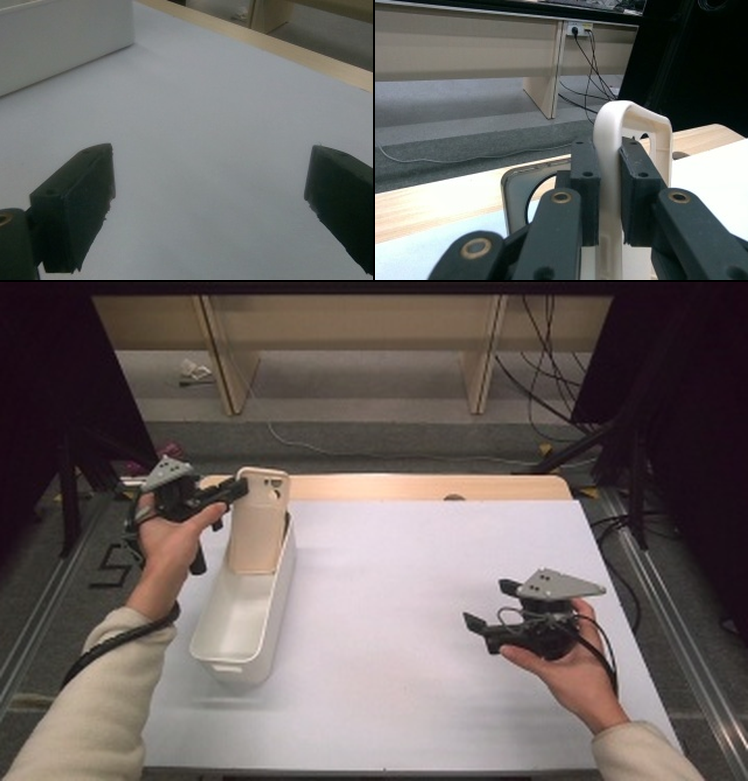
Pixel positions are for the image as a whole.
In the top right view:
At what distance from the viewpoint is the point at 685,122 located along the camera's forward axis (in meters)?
1.35

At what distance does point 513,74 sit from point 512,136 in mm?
382

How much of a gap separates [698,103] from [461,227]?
1.31 metres

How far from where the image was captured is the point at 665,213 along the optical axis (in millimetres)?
63

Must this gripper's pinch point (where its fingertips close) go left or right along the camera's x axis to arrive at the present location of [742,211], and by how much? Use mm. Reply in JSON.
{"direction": "right", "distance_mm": 251}

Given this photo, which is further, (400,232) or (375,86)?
(375,86)

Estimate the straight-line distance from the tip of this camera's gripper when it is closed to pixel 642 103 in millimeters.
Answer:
1541

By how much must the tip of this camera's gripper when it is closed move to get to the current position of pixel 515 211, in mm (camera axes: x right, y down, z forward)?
(-48, 38, 51)

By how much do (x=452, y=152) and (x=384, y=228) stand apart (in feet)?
3.98

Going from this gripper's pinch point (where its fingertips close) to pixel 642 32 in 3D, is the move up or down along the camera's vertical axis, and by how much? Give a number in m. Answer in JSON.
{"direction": "up", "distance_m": 0.574}

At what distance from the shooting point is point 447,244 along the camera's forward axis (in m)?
0.27

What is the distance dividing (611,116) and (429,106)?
198.3 centimetres

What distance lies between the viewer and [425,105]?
6.062 feet

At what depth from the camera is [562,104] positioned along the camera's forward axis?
2077mm

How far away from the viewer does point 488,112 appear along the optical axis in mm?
1858

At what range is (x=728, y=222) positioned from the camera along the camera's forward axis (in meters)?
0.33

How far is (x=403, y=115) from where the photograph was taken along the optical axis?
1716 millimetres

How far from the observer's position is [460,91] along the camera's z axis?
2.09 meters

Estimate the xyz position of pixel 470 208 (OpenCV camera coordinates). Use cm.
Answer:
(-11.9, 9.0, 34.3)

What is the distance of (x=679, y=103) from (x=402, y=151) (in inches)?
60.39

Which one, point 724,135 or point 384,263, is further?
point 724,135

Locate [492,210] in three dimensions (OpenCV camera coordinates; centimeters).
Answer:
(-9.0, 9.3, 34.1)

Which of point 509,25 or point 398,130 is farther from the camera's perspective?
point 398,130

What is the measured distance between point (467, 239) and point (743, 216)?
41.7 cm

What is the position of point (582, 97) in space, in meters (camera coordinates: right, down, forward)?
(0.184, -0.376, 2.231)

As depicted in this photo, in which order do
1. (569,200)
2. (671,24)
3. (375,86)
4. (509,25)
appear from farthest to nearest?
(375,86)
(509,25)
(671,24)
(569,200)

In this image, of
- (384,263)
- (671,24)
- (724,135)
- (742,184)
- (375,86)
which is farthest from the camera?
(375,86)
